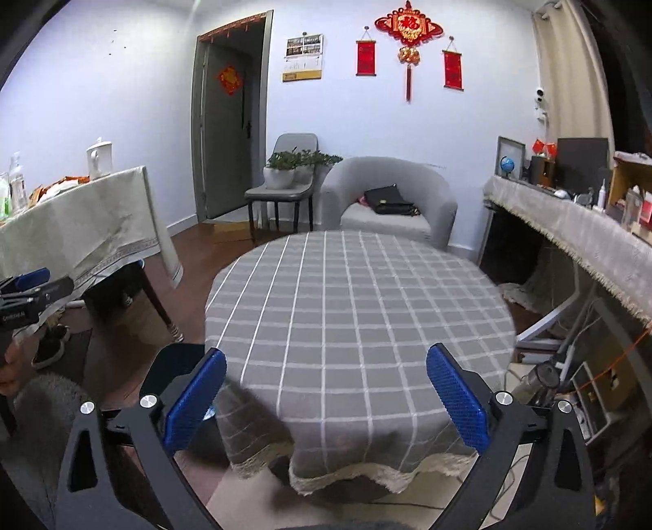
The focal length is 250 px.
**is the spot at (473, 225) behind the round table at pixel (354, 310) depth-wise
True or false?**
True

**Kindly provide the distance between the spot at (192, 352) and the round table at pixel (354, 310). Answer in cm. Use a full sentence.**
The distance of the spot at (192, 352) from the round table at pixel (354, 310) is about 48.7 cm.

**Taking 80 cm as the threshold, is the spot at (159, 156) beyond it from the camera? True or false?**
True

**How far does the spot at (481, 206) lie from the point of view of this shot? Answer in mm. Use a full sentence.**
Seen from the camera, the spot at (481, 206) lies at a depth of 1544 mm.

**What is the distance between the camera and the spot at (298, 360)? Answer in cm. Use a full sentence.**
The camera is separated from the spot at (298, 360) by 25.4 cm.

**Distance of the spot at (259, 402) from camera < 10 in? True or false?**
True

